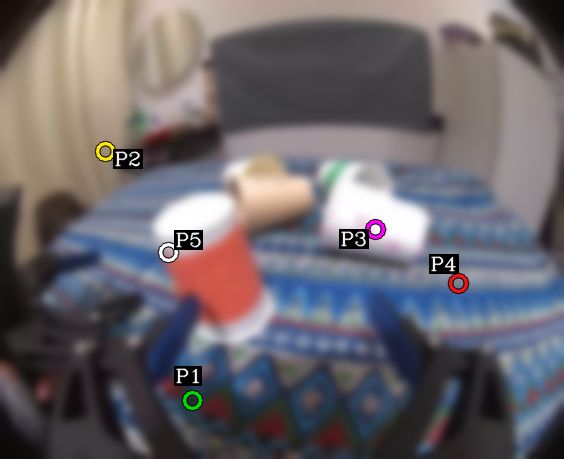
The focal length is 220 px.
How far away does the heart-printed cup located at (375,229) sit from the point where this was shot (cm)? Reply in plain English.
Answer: I'd estimate 16.7 cm.
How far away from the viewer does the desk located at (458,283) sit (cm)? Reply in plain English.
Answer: Roughly 15.6 cm from the viewpoint.
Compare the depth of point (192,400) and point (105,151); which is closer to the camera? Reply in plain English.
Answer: Point (192,400) is in front.
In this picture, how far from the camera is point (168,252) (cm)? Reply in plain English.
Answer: It's roughly 10.7 cm from the lens.
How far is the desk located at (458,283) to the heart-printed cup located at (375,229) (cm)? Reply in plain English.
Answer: Estimated: 11.0 cm.
